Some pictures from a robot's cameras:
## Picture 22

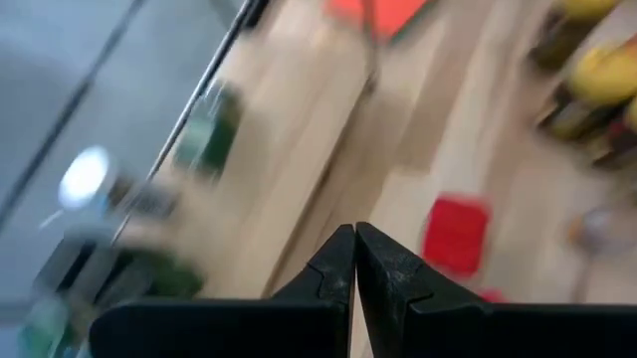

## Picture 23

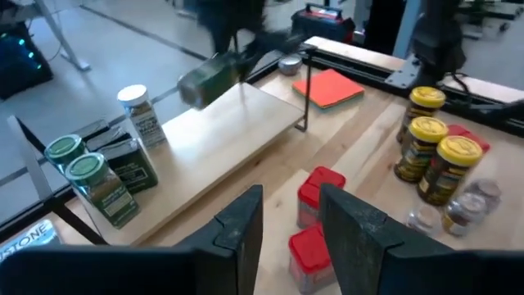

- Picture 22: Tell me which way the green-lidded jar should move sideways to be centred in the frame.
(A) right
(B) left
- (A)
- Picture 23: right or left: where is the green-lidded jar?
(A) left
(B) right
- (A)
